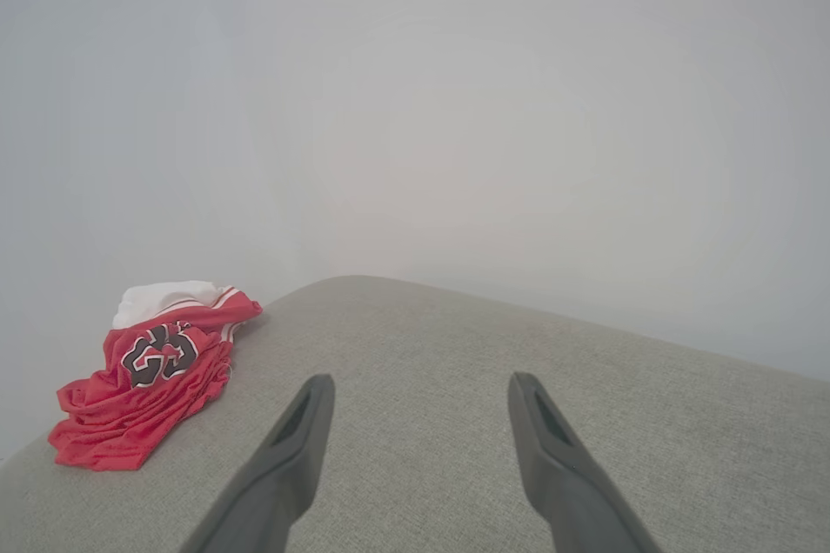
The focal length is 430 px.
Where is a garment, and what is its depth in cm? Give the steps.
Position in the image: (166, 353)
Opposite edges: (87, 466), (212, 285)
Size in the image = sqrt((212 - 87)**2 + (466 - 285)**2) = 220 px
Actual size ~ 21.3 cm
Distance from the camera = focal length * actual size / size in the image = 430 * 21.3 / 220 = 41.6 cm
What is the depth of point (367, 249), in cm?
82.3
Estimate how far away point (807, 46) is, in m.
0.340
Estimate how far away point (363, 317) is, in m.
0.504
